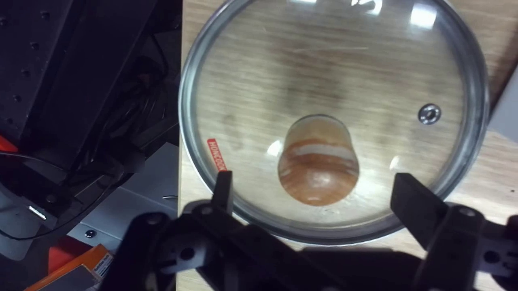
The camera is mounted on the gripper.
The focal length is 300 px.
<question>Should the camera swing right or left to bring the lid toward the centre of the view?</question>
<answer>right</answer>
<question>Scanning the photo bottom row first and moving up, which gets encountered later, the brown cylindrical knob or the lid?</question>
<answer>the lid</answer>
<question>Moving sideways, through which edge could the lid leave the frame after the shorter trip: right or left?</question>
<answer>right</answer>
